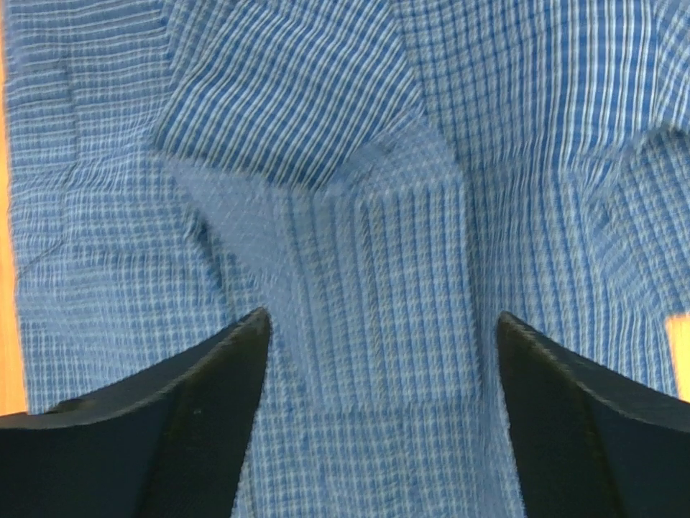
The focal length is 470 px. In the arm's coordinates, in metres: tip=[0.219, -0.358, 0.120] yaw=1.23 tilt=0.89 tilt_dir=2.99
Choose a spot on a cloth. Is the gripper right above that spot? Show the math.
Cloth: at (392, 167)
Where the gripper would land: (428, 298)
Gap right in the picture ~ -0.020 m
Gap up in the picture ~ 0.071 m
Picture right, in the arm's axes = (cos(yaw), sin(yaw)) = (cos(1.23), sin(1.23)) = (0.334, 0.942)
Picture up, in the arm's axes = (-sin(yaw), cos(yaw)) = (-0.942, 0.334)
Move = gap right * picture right + gap up * picture up = -0.020 * (0.334, 0.942) + 0.071 * (-0.942, 0.334) = (-0.074, 0.005) m
Target = tip + move = (0.219, -0.358) + (-0.074, 0.005) = (0.145, -0.353) m
Distance to move = sqrt((-0.074)**2 + 0.005**2) = 0.074 m
Lined up (within 0.02 m)? 0.074 >= 0.02, so no
